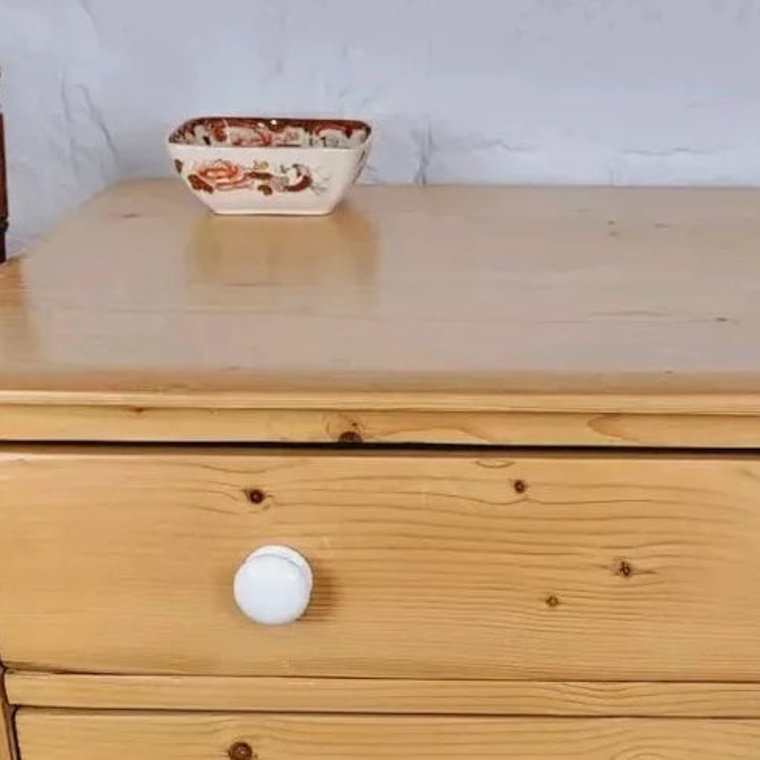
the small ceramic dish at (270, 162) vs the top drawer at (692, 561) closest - The top drawer.
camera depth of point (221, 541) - 159 centimeters.
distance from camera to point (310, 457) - 156 centimeters.
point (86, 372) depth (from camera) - 154 centimeters.
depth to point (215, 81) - 202 centimeters.
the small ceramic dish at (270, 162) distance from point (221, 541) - 40 centimeters.
